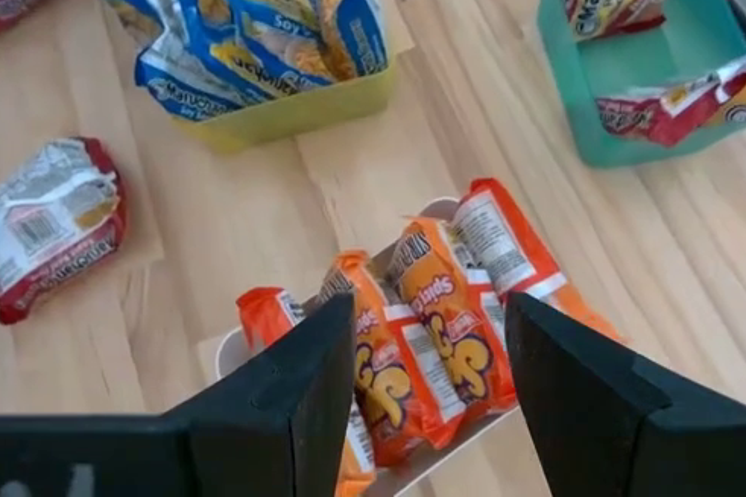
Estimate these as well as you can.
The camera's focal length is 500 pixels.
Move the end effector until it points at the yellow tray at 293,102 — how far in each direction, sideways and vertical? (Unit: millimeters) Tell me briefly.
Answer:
Move 87 mm left and 11 mm up.
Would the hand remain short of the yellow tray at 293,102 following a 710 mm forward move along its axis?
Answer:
no
